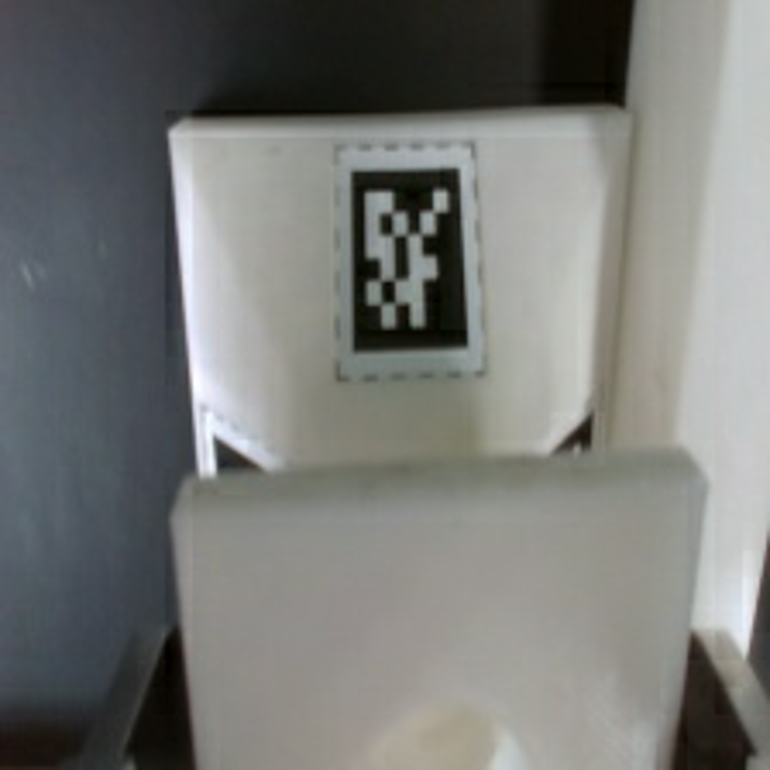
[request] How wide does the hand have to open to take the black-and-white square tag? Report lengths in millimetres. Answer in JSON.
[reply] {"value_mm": 26}
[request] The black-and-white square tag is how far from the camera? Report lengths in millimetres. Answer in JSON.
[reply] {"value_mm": 106}
